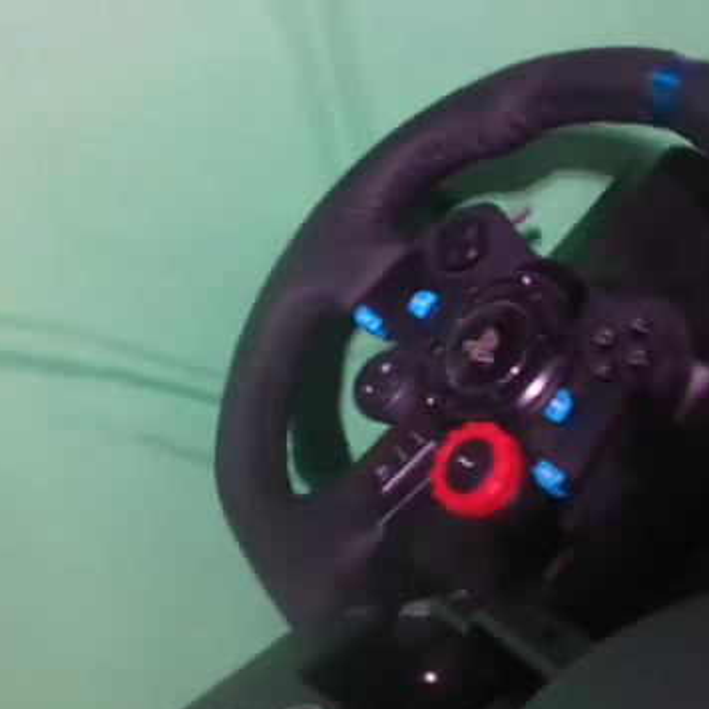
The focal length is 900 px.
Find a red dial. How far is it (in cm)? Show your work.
Pixel: (476, 471)
Opposite edges: (476, 423), (476, 516)
Size in pixels = 516 - 423 = 93 px
Actual size: about 3.5 cm
Distance from the camera = focal length * actual size / size in pixels = 900 * 3.5 / 93 = 33.9 cm
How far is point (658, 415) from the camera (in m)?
0.302
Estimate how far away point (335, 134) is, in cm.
50.9
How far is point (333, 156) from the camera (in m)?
0.511
